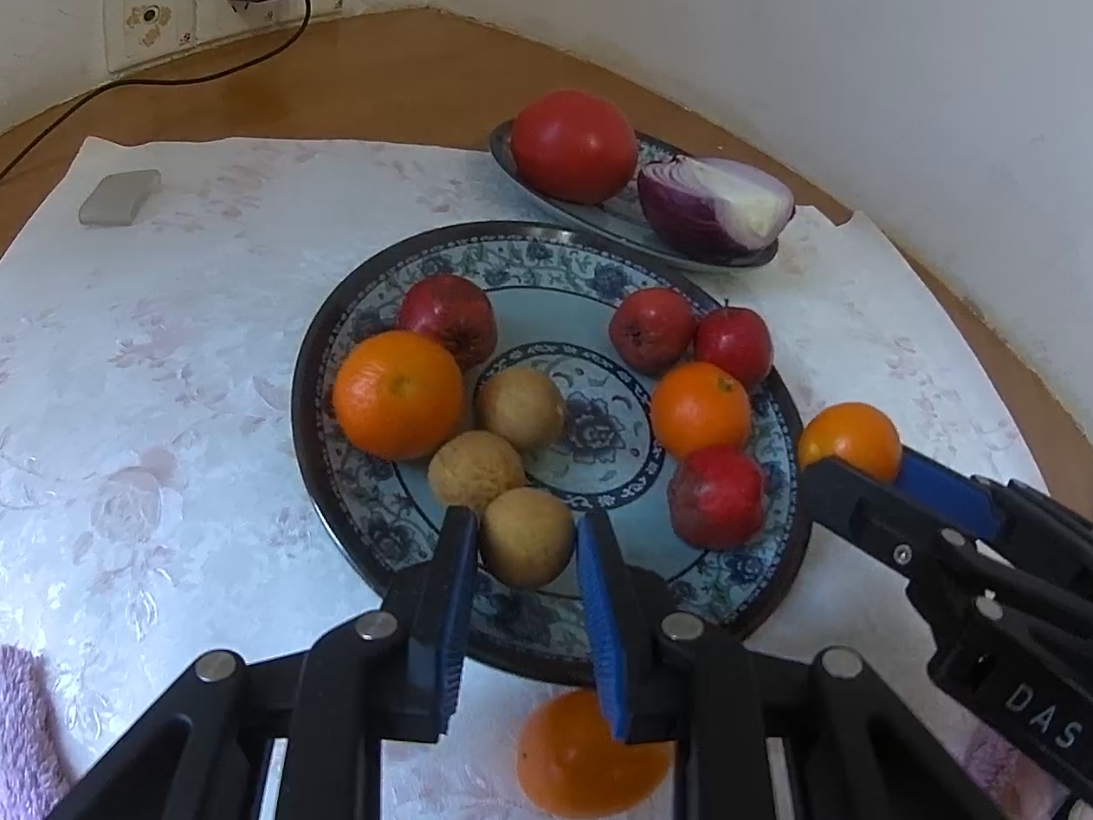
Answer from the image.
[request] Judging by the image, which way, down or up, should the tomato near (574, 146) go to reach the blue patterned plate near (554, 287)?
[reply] down
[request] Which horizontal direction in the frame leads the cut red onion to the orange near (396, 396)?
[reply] left
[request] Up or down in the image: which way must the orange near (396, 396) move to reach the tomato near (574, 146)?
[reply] up
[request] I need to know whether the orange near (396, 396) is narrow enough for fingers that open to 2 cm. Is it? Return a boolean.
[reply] false
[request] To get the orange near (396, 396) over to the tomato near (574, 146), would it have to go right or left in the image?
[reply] right
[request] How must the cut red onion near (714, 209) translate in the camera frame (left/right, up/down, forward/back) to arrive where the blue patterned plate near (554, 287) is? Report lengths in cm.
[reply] left 7.1 cm / down 3.8 cm / back 0.1 cm
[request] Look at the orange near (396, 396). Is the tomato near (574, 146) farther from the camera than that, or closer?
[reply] farther
